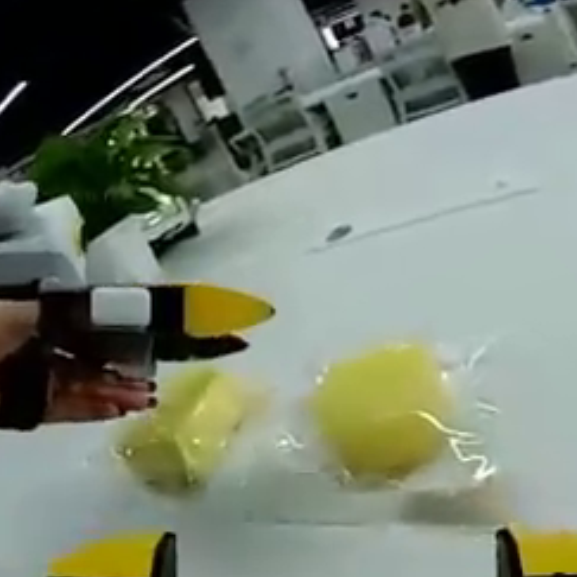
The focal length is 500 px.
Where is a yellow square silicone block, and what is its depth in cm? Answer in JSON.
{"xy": [176, 442], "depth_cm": 32.3}
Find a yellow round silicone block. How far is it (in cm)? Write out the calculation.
Location: (383, 407)
Edges: (322, 435), (448, 393)
Span in pixels = sqrt((448 - 322)**2 + (435 - 393)**2) = 133 px
Physical span ~ 7.2 cm
Distance from the camera = focal length * physical span / span in pixels = 500 * 7.2 / 133 = 27.1 cm
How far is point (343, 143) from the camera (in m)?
3.22
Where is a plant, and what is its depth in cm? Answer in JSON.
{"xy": [112, 169], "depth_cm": 76.9}
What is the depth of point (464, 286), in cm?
40.1
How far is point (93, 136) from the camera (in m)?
0.76
